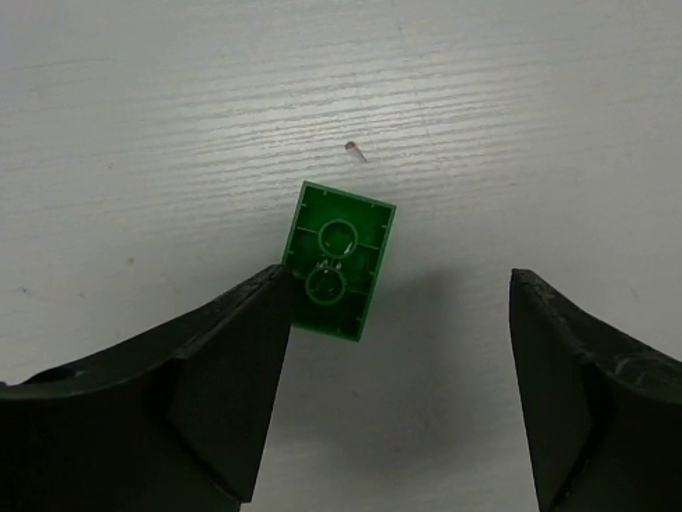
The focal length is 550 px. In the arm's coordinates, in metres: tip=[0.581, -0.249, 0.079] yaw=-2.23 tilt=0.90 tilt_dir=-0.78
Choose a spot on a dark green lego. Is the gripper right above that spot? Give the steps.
Dark green lego: at (340, 228)
Spot straight below the gripper: (387, 267)
Gap right in the picture ≈ -0.015 m
Gap up in the picture ≈ 0.013 m
Picture right, in the arm's axes = (cos(yaw), sin(yaw)) = (cos(-2.23), sin(-2.23)) = (-0.612, -0.790)
Picture up, in the arm's axes = (-sin(yaw), cos(yaw)) = (0.790, -0.612)
Move = gap right * picture right + gap up * picture up = -0.015 * (-0.612, -0.790) + 0.013 * (0.790, -0.612) = (0.019, 0.004) m
Goal = tip + move = (0.581, -0.249) + (0.019, 0.004) = (0.600, -0.245) m
Distance to move = sqrt(0.019^2 + 0.004^2) = 0.019 m
Lined up (within 0.02 m)? 0.019 < 0.02, so yes
